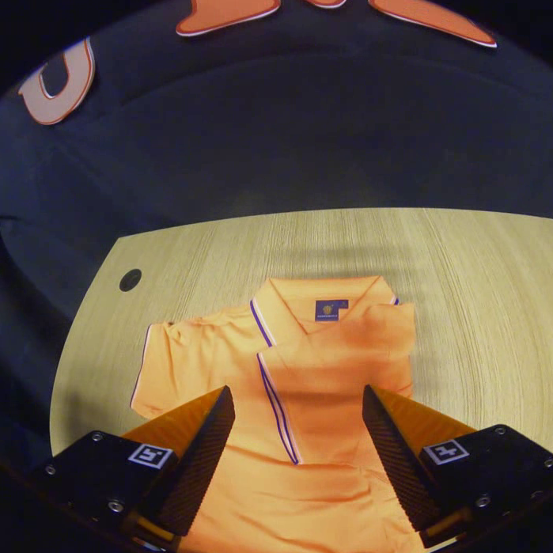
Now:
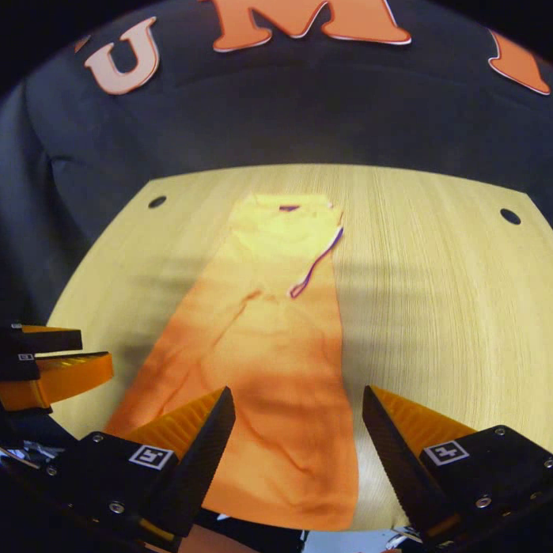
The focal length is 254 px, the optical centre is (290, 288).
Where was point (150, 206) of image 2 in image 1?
[122, 286]
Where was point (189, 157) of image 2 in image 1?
[163, 203]
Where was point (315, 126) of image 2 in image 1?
[349, 150]
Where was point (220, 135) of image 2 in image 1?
[202, 170]
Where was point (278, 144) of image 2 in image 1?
[292, 178]
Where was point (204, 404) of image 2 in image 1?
on the gripper
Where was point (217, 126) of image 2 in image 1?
[196, 157]
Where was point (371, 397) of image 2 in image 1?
on the gripper
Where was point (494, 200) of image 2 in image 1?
out of view
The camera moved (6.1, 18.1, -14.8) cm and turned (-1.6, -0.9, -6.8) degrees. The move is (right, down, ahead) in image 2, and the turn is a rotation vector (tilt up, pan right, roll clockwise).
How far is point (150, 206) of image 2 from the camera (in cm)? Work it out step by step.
Match in image 1: (122, 286)
Lens distortion: too large to triangulate
Estimated depth ~ 56.3 cm
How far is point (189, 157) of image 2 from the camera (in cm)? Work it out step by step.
Match in image 1: (163, 203)
Lens distortion: too large to triangulate
Estimated depth ~ 57.1 cm
